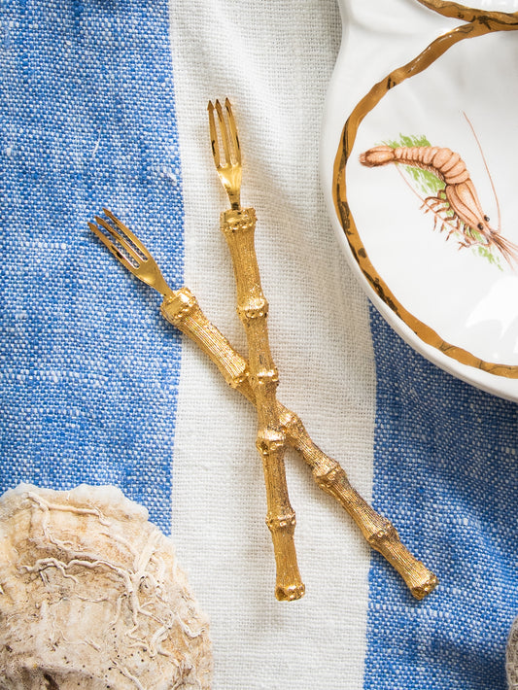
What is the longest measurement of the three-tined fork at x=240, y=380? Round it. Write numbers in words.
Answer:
fourteen centimetres
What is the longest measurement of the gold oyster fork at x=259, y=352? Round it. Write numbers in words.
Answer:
fourteen centimetres
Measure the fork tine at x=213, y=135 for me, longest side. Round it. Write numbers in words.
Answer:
two centimetres
